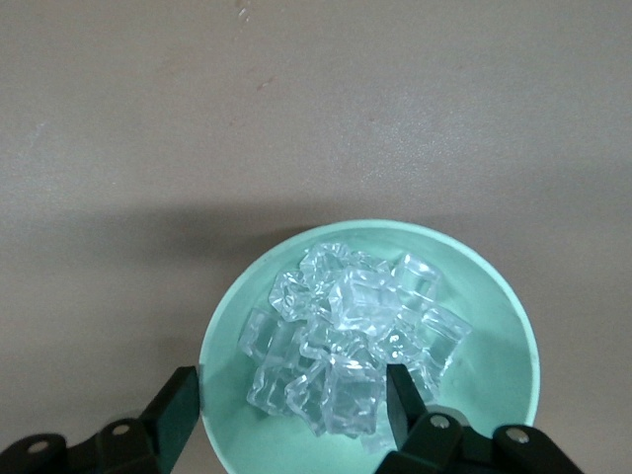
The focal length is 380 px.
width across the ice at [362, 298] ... 1.3 inches
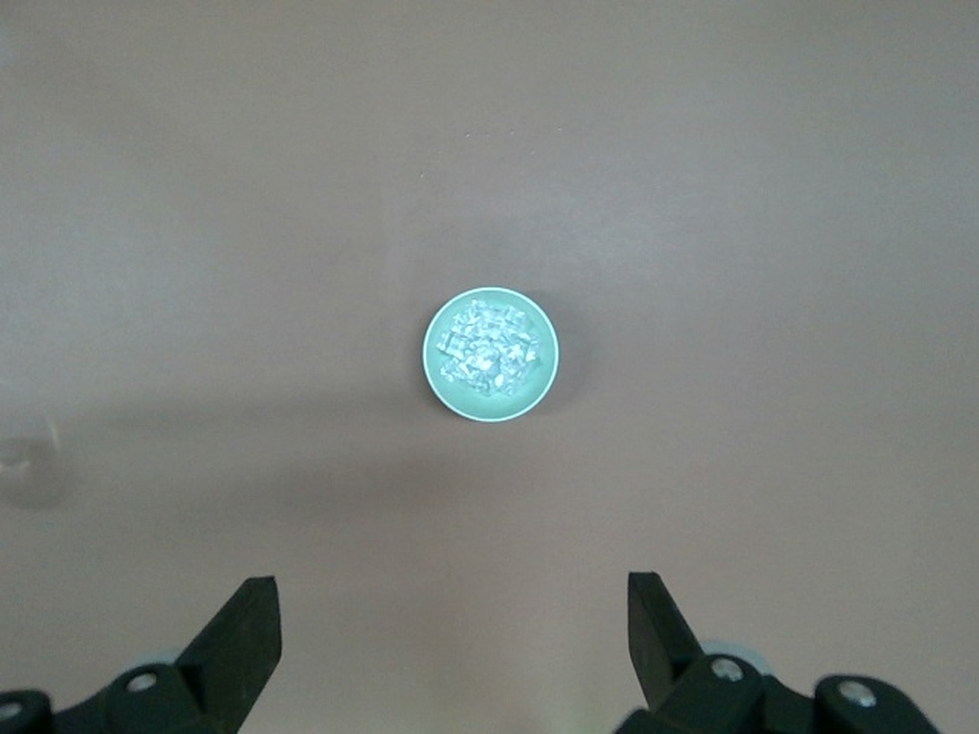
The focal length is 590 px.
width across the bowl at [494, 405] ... 5.5 inches
